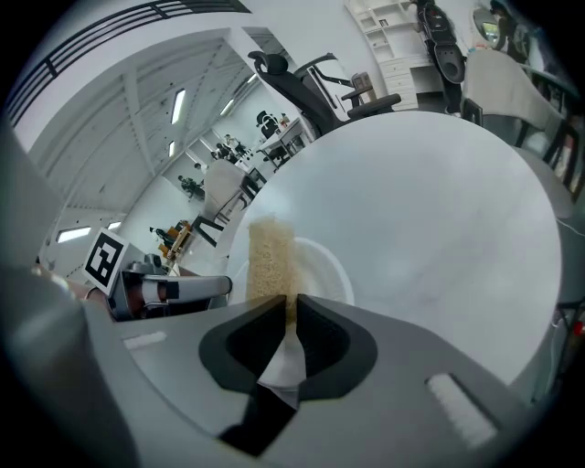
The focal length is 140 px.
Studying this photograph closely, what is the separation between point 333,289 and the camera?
0.113 metres

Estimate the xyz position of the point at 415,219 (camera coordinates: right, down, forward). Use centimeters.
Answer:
(11.5, -1.1, 10.5)

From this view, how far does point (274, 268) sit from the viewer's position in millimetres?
115

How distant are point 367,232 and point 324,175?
143 mm

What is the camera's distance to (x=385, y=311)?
83mm

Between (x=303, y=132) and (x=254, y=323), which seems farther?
(x=303, y=132)

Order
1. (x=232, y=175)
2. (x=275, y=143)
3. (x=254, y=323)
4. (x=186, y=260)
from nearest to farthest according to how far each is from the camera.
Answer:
(x=254, y=323), (x=232, y=175), (x=275, y=143), (x=186, y=260)

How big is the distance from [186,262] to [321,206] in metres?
4.520

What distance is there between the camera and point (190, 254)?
355.7 cm

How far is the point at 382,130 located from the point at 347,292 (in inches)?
11.66

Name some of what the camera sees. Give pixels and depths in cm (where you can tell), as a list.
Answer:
- plate [326, 270]
- yellowish sponge [270, 260]: 11.7 cm

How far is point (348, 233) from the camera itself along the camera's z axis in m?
0.143

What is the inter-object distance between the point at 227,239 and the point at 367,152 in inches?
34.49

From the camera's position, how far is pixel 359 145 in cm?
22.1

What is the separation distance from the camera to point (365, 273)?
109 mm

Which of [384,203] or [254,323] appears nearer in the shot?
[254,323]

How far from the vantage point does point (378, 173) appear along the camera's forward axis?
0.163 meters

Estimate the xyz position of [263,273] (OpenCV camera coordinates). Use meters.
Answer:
(-0.025, 0.037, 0.115)
